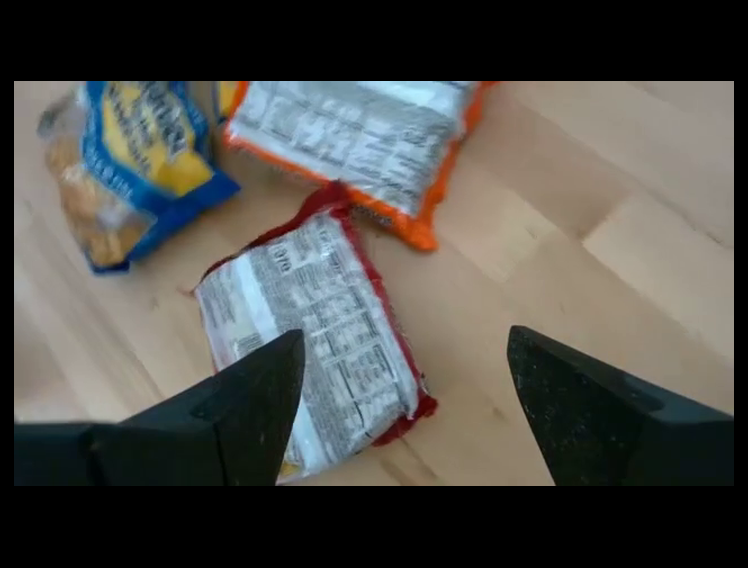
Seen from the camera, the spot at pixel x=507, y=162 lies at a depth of 8.2 inches.
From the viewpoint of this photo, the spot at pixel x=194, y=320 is 9.0 inches away.
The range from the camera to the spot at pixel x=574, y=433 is 3.1 inches.
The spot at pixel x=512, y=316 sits 7.6 inches from the camera.
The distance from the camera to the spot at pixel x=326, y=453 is 6.7 inches.
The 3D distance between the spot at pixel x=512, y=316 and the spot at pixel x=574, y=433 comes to 4.8 inches.
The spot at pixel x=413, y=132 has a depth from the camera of 7.3 inches.
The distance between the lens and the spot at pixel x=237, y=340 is 7.4 inches.
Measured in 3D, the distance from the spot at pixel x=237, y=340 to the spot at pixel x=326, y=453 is 2.8 inches.
